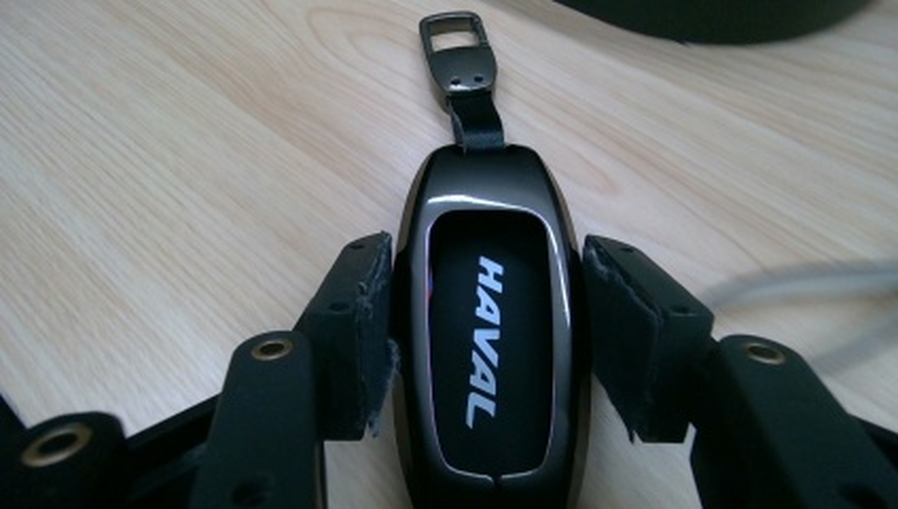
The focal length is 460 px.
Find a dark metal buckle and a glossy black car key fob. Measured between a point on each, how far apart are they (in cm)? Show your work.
Dark metal buckle: at (462, 64), depth: about 13.1 cm
Glossy black car key fob: at (490, 393), depth: about 8.1 cm
Gap across the image: about 7.9 cm
Depth gap = 13.1 - 8.1 = 5.0 cm
Distance = sqrt(gap across the image^2 + depth gap^2) = sqrt(7.9^2 + 5.0^2) = 9.3 cm
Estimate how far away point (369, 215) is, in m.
0.125
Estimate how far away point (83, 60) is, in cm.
15.6
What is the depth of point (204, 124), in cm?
14.1
